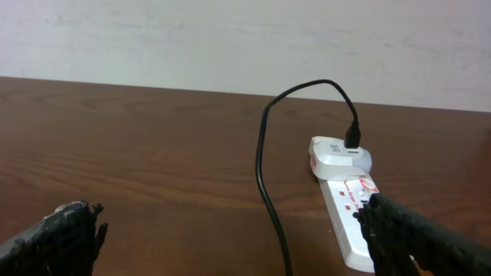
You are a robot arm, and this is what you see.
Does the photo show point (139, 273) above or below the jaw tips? below
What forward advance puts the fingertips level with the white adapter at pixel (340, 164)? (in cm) 21.0 centimeters
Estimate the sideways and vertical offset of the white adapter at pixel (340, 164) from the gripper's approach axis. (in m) 0.143 meters right, 0.109 meters down
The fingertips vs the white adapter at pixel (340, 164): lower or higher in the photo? lower
